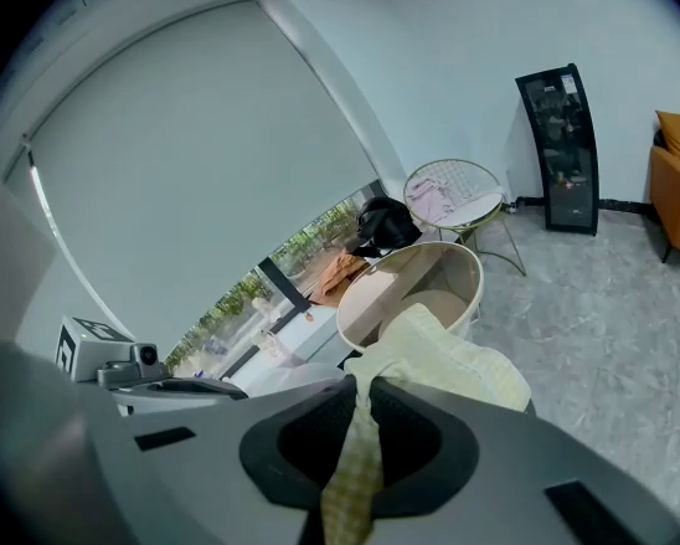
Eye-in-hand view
depth to the spot at (x=434, y=292) (centimetres): 92.7
the spot at (x=482, y=289) vs the spot at (x=240, y=262) farther: spot at (x=240, y=262)
the spot at (x=299, y=312) observed depth (centimetres): 117.5
the spot at (x=367, y=139) observed depth (centimetres): 105.3
camera-to-spot at (x=417, y=122) distance (centimetres): 99.7
